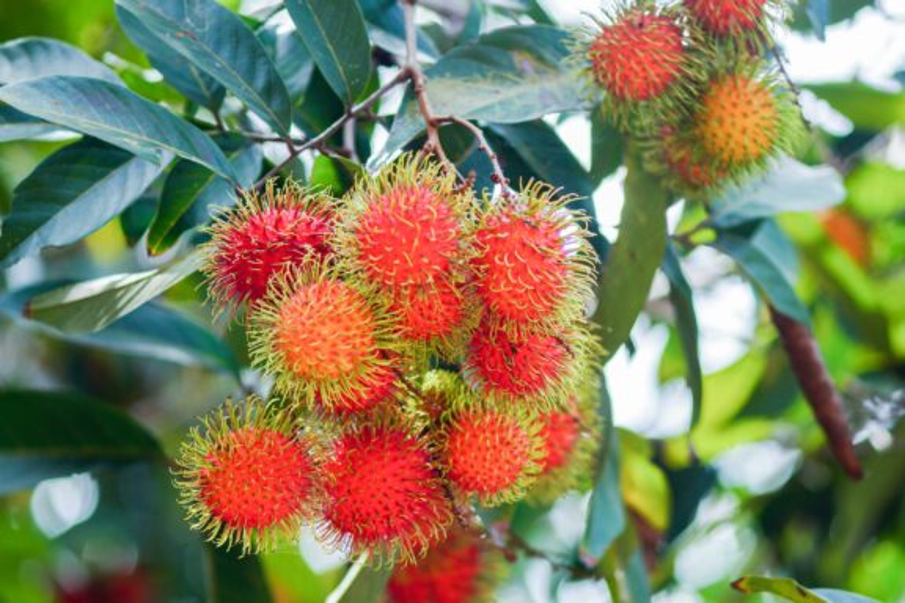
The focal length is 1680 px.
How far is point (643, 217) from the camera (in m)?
0.733
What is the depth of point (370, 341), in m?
0.604
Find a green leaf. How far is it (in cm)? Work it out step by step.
Pixel: (632, 258)
Opposite edges: (607, 360), (651, 176)
Apparent span = sqrt((651 - 607)^2 + (360 - 176)^2) = 189 px
True span ≈ 8.1 cm
Depth = focal length * true span / apparent span = 1680 * 8.1 / 189 = 72.0 cm
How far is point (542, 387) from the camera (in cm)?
63.5
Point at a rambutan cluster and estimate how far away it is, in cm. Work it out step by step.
Pixel: (385, 361)
Opposite edges: (241, 547), (552, 189)
Apparent span = sqrt((552 - 241)^2 + (547 - 189)^2) = 474 px
True span ≈ 17.7 cm
Depth = focal length * true span / apparent span = 1680 * 17.7 / 474 = 62.7 cm
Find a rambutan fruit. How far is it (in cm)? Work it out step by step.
Pixel: (533, 259)
Opposite edges: (527, 186), (539, 328)
Apparent span = sqrt((539 - 527)^2 + (328 - 186)^2) = 143 px
True span ≈ 5.2 cm
Depth = focal length * true span / apparent span = 1680 * 5.2 / 143 = 61.1 cm
